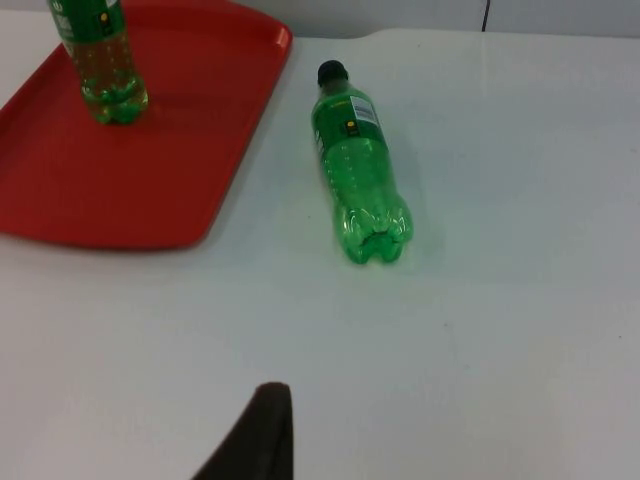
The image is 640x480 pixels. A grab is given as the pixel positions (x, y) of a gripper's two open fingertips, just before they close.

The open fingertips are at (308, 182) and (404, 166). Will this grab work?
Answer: Yes

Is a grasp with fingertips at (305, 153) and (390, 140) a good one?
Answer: Yes

